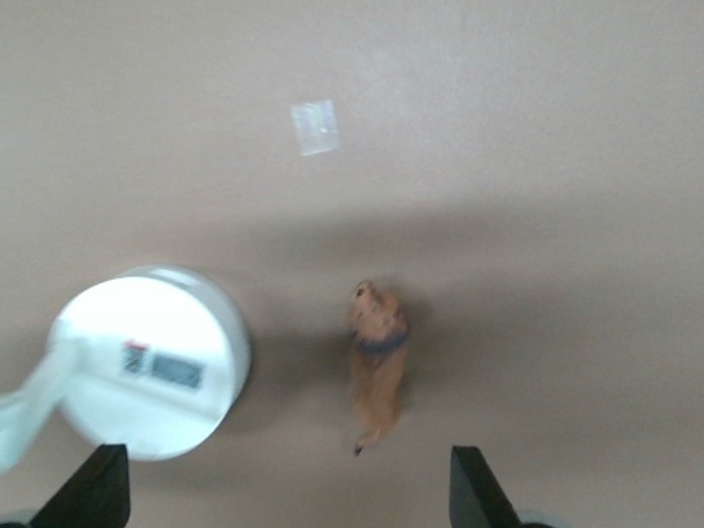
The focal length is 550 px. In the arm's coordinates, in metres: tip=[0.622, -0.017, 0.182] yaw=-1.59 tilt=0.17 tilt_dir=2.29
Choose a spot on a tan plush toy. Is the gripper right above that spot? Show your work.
Tan plush toy: at (380, 326)
Going straight down, the gripper lands at: (347, 290)
Gap right in the picture ≈ 0.023 m
Gap up in the picture ≈ 0.002 m
Picture right, in the arm's axes = (cos(yaw), sin(yaw)) = (cos(-1.59), sin(-1.59)) = (-0.019, -1.000)
Picture up, in the arm's axes = (-sin(yaw), cos(yaw)) = (1.000, -0.019)
Move = gap right × picture right + gap up × picture up = 0.023 × (-0.019, -1.000) + 0.002 × (1.000, -0.019) = (0.002, -0.023) m
New position = tip + move = (0.622, -0.017) + (0.002, -0.023) = (0.624, -0.040) m
Distance to move = √(0.002² + (-0.023)²) = 0.023 m
Lined up (within 0.02 m)? 0.023 ≥ 0.02, so no
